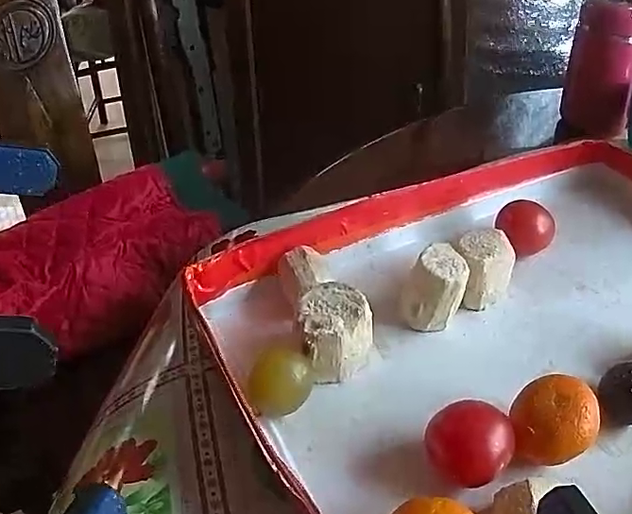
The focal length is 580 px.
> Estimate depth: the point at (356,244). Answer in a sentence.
The point at (356,244) appears at a camera distance of 12.0 inches.
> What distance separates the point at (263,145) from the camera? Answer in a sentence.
The camera is separated from the point at (263,145) by 53.4 inches.
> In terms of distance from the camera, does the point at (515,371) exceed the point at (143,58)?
No
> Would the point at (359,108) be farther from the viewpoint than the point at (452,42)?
Yes
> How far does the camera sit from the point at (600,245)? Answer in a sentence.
The distance between the camera and the point at (600,245) comes out to 12.4 inches.
